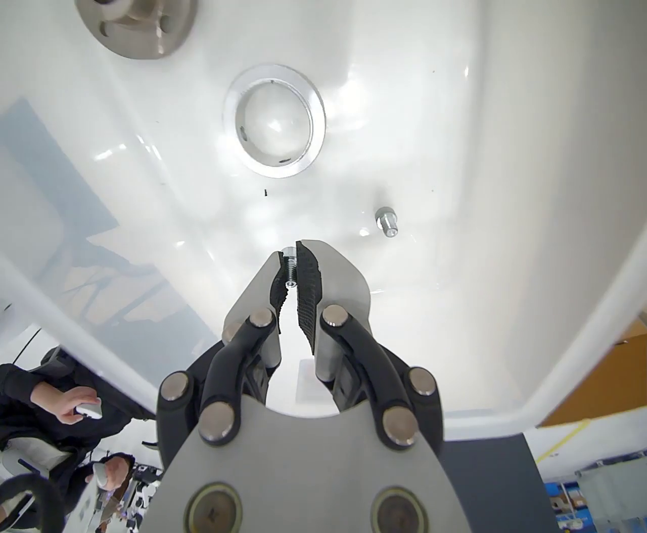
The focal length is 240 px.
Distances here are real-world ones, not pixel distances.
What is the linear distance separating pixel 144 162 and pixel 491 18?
0.190 m

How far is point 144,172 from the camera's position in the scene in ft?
0.488

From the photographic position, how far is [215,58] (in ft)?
0.358

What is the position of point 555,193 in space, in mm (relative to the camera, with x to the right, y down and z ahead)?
(148, -38, 130)

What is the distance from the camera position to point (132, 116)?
0.128m

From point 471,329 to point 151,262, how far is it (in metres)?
0.285

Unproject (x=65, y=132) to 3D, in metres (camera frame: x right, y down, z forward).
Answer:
(-0.141, -0.074, 0.135)

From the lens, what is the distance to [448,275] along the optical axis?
0.579 ft

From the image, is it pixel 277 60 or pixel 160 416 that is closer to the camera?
pixel 160 416

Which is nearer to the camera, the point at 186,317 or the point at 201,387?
the point at 201,387

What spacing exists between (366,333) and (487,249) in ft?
0.439

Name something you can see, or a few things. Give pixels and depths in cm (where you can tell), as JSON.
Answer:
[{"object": "small bolt", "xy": [289, 270], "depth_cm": 12.5}, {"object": "flanged hub", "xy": [137, 25], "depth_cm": 9.1}, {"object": "white tray", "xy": [479, 227], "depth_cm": 15.0}, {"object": "metal ring", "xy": [316, 123]}]

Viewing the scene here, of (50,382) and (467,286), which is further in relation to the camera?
(50,382)

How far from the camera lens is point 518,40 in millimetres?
92

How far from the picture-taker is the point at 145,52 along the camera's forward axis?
10.5cm

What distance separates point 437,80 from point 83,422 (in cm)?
112.0

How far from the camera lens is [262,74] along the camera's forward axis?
0.341ft

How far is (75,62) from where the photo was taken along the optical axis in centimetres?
11.2
